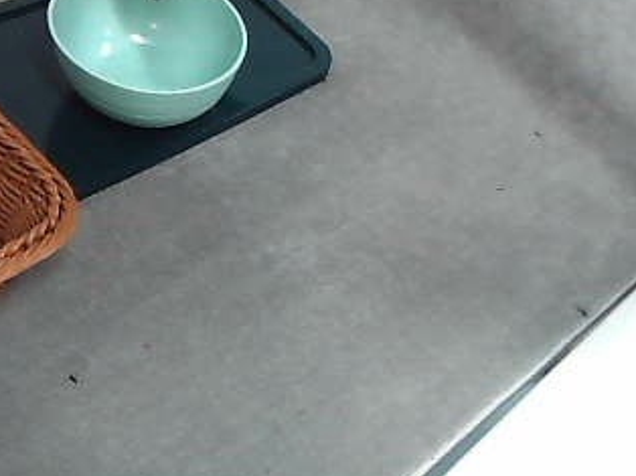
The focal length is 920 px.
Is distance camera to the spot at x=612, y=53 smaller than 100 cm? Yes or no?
yes

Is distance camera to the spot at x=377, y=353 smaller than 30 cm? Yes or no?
no

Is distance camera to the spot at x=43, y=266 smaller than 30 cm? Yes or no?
no

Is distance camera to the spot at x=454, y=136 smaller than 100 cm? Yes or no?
yes

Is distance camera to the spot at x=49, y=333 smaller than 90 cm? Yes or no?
yes

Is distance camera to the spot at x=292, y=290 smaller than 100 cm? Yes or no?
yes

